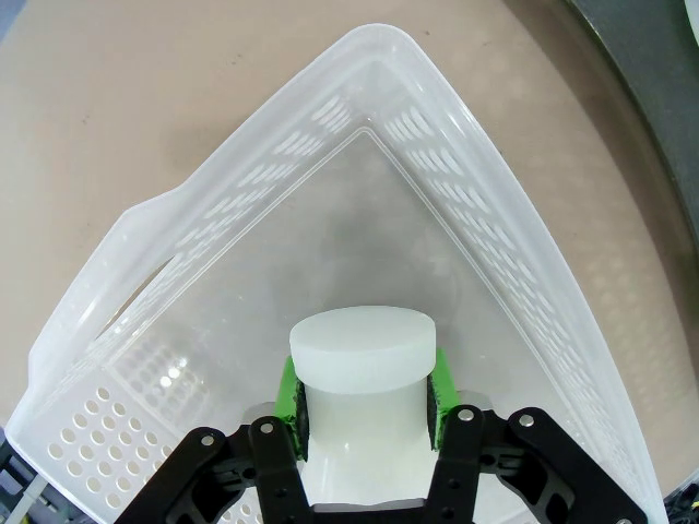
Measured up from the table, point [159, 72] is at 0 millimeters.
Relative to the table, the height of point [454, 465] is 92 millimeters.
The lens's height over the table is 157 millimeters.
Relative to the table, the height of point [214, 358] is 0 millimeters.
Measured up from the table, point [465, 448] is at 86 millimeters.
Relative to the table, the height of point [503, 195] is 74 millimeters.
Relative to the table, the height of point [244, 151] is 76 millimeters.
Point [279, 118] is 76 millimeters above the table.
